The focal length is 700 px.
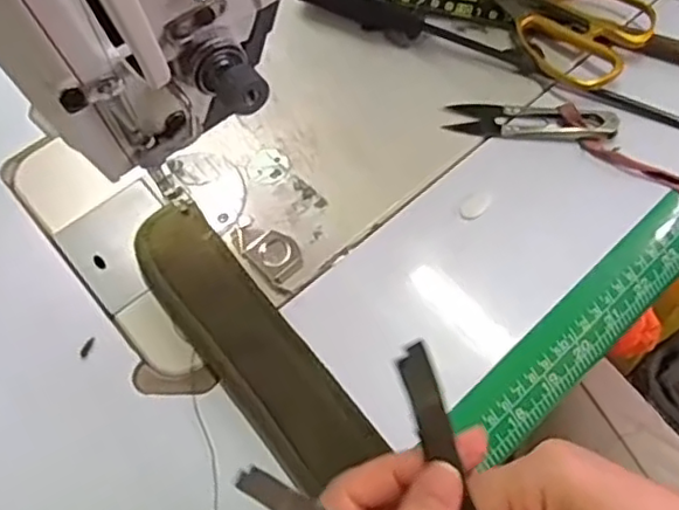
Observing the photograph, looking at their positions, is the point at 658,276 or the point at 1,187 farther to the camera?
the point at 1,187

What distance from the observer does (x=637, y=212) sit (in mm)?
368

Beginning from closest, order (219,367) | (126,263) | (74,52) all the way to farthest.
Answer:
(74,52)
(219,367)
(126,263)

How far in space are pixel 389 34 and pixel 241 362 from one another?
228 mm

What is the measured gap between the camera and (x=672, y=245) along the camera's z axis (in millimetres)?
374

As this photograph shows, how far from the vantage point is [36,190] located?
0.432 m

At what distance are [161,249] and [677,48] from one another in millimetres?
326

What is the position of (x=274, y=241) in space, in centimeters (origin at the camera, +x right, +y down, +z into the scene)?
(-3.3, -0.8, 39.0)

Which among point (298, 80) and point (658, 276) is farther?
point (298, 80)

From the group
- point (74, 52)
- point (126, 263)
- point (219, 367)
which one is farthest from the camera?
point (126, 263)

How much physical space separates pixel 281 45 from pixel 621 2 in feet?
0.732

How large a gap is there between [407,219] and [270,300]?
0.084 metres

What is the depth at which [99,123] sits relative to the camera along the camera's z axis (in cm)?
30.2

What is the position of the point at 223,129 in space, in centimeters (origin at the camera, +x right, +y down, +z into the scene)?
(-6.7, -7.6, 43.3)

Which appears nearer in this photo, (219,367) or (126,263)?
(219,367)

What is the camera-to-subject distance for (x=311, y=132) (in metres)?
0.425

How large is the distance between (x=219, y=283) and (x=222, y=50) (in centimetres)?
13.2

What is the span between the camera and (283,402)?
0.346m

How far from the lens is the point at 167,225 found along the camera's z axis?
0.399 meters

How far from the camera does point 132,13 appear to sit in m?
0.225

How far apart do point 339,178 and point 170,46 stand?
5.92 inches

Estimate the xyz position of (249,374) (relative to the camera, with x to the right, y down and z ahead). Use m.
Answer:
(-0.041, 0.057, 0.355)

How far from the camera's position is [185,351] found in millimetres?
373
